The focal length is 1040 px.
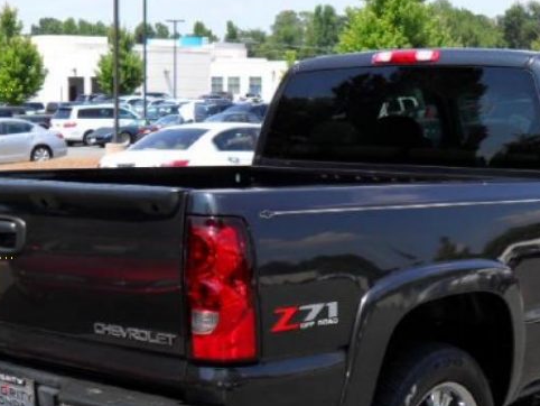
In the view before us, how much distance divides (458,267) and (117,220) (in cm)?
133

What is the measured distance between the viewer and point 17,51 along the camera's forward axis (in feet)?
185

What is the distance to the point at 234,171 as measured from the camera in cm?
595

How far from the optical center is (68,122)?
153ft

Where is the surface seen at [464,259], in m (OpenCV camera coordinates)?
(0.75, 0.22, 4.00)

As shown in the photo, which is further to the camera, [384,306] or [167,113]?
[167,113]

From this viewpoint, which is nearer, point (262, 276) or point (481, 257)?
point (262, 276)

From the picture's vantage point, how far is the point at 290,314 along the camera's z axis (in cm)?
334

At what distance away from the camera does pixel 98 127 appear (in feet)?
152

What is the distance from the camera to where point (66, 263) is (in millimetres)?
3555

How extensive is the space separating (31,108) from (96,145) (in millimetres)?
12310

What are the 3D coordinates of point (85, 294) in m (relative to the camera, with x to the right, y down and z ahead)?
(-0.62, 0.31, 3.51)

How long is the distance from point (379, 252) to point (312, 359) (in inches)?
18.9

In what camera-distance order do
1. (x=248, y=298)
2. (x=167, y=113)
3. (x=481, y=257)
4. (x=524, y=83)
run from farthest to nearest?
(x=167, y=113) → (x=524, y=83) → (x=481, y=257) → (x=248, y=298)

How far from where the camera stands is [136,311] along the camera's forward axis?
3375mm

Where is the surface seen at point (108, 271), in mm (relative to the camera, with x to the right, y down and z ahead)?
(-529, 226, 3434)

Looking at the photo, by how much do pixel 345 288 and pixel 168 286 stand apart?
62 centimetres

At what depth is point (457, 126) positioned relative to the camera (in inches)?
204

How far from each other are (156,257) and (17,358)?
0.84m

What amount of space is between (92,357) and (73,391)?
139 millimetres

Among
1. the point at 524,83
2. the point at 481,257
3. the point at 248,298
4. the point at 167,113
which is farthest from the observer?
the point at 167,113

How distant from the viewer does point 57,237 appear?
3572mm

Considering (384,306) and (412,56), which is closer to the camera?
(384,306)
